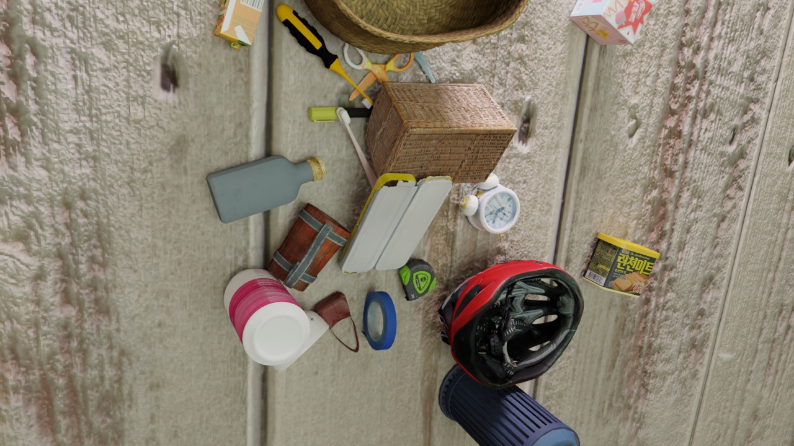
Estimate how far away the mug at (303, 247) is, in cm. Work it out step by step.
Edges: (330, 216), (282, 282)
Real span across the line of sight ≈ 11.9 cm
Span in the image = √((330 − 282)² + (282 − 216)²) = 82 px
Focal length ≈ 570 px
Distance = focal length × real span ÷ span in the image = 570 × 11.9 ÷ 82 = 82.7 cm
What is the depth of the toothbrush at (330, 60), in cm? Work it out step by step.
Edges: (288, 5), (370, 104)
Real span across the line of sight ≈ 18.2 cm
Span in the image = √((370 − 288)² + (104 − 5)²) = 129 px
Distance = focal length × real span ÷ span in the image = 570 × 18.2 ÷ 129 = 80.4 cm
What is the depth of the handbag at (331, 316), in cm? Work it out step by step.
Edges: (318, 301), (358, 351)
Real span across the line of sight ≈ 10.6 cm
Span in the image = √((358 − 318)² + (351 − 301)²) = 64 px
Distance = focal length × real span ÷ span in the image = 570 × 10.6 ÷ 64 = 94.4 cm
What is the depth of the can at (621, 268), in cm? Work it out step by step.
Edges: (590, 255), (648, 277)
Real span across the line of sight ≈ 12.6 cm
Span in the image = √((648 − 590)² + (277 − 255)²) = 62 px
Distance = focal length × real span ÷ span in the image = 570 × 12.6 ÷ 62 = 115.8 cm
